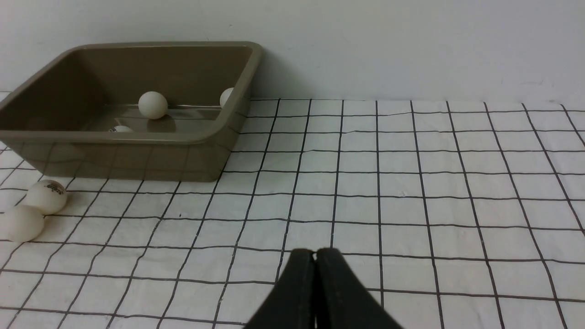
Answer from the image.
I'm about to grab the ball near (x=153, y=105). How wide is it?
~3.9 cm
